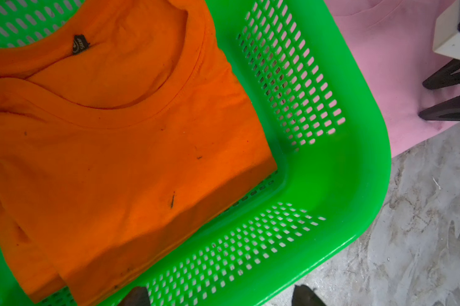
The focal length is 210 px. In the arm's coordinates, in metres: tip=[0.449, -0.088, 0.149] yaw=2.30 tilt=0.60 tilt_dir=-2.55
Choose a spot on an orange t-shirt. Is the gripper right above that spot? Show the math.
Orange t-shirt: at (109, 147)
Spot straight below the gripper: (213, 251)
Error right in the picture ≈ -0.098 m
Error up in the picture ≈ 0.089 m
Picture right, in the arm's axes = (cos(yaw), sin(yaw)) = (cos(2.30), sin(2.30)) = (-0.666, 0.746)
Picture up, in the arm's axes = (-sin(yaw), cos(yaw)) = (-0.746, -0.666)
Move = error right × picture right + error up × picture up = -0.098 × (-0.666, 0.746) + 0.089 × (-0.746, -0.666) = (-0.001, -0.132) m
Goal = tip + move = (0.449, -0.088) + (-0.001, -0.132) = (0.448, -0.220) m
Length of the move = √((-0.001)² + (-0.132)²) = 0.132 m
Lined up (within 0.02 m)? 0.132 ≥ 0.02, so no
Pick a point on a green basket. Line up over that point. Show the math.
Green basket: at (347, 165)
Spot straight below the gripper: (213, 251)
Error right in the picture ≈ 0.102 m
Error up in the picture ≈ 0.067 m
Picture right, in the arm's axes = (cos(yaw), sin(yaw)) = (cos(2.30), sin(2.30)) = (-0.666, 0.746)
Picture up, in the arm's axes = (-sin(yaw), cos(yaw)) = (-0.746, -0.666)
Move = error right × picture right + error up × picture up = 0.102 × (-0.666, 0.746) + 0.067 × (-0.746, -0.666) = (-0.118, 0.031) m
Goal = tip + move = (0.449, -0.088) + (-0.118, 0.031) = (0.331, -0.057) m
Length of the move = √((-0.118)² + 0.031²) = 0.122 m
Lined up before moving (within 0.02 m)? 0.122 ≥ 0.02, so no
